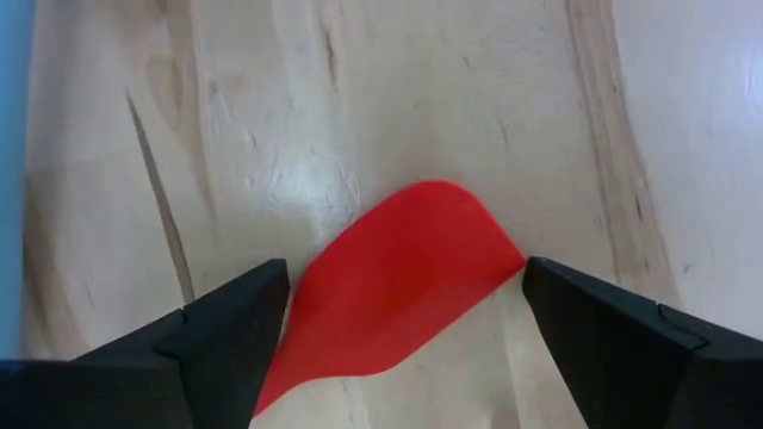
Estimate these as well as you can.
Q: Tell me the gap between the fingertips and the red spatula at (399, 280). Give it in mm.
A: 24 millimeters
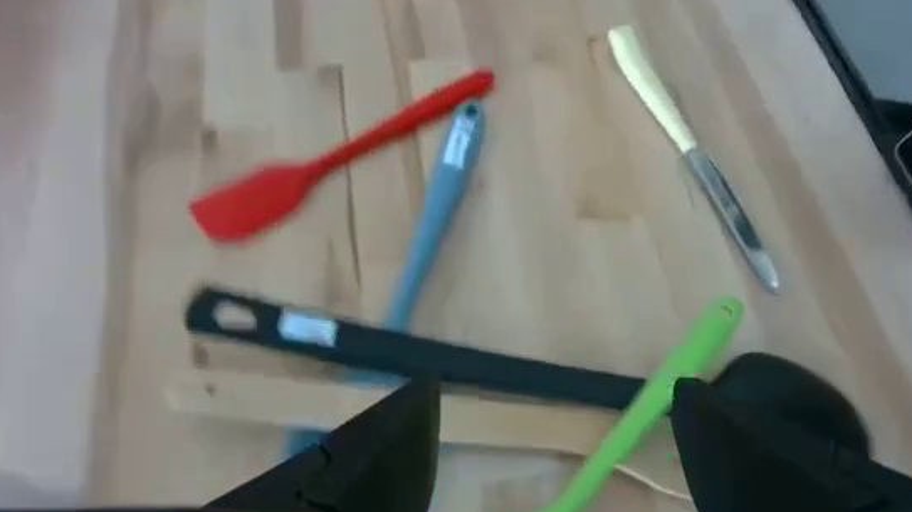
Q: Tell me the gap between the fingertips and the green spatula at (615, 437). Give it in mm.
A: 157 millimeters
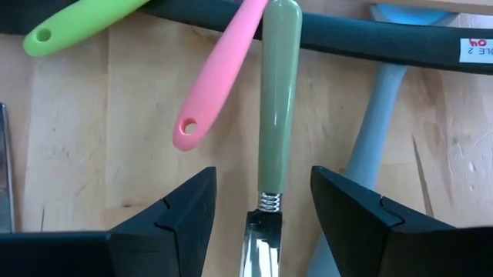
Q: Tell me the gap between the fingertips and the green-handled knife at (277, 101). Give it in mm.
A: 38 millimeters
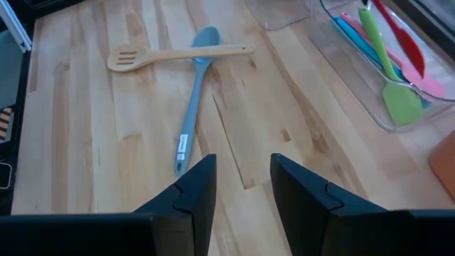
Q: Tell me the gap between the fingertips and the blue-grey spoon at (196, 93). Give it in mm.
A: 289 millimeters
